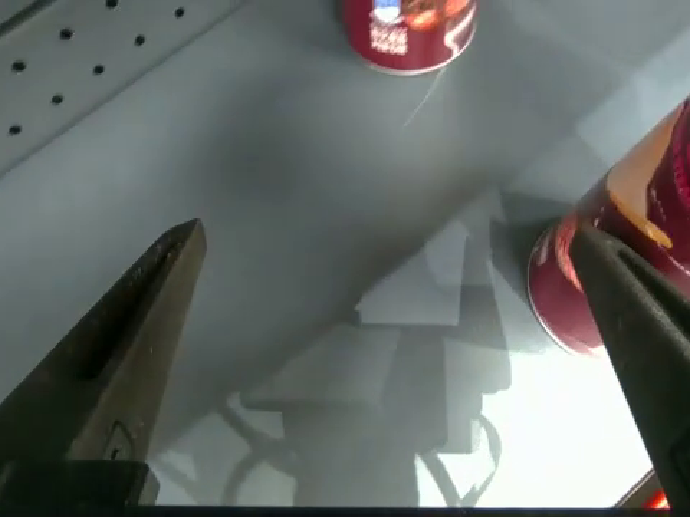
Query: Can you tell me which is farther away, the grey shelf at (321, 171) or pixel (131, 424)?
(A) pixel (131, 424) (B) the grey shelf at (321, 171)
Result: B
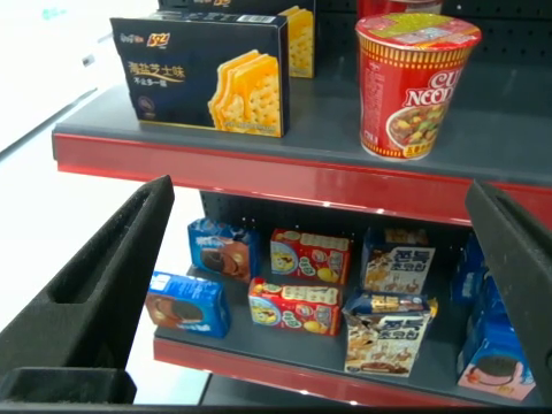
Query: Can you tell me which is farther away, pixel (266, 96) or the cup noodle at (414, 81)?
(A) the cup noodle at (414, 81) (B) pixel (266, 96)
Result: B
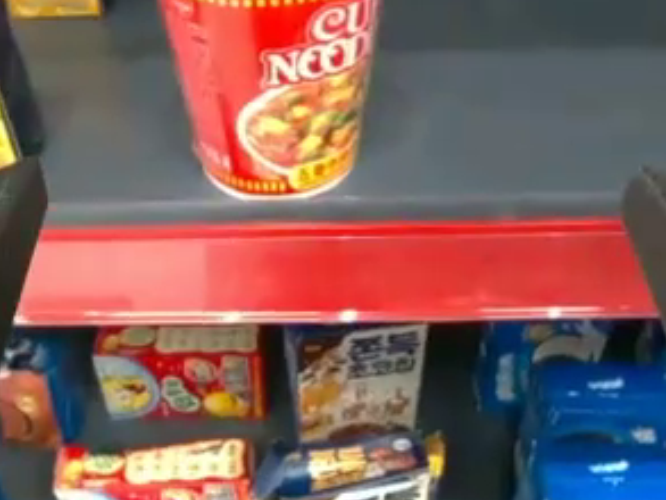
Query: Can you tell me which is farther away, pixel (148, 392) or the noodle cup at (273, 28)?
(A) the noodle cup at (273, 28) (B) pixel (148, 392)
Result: B
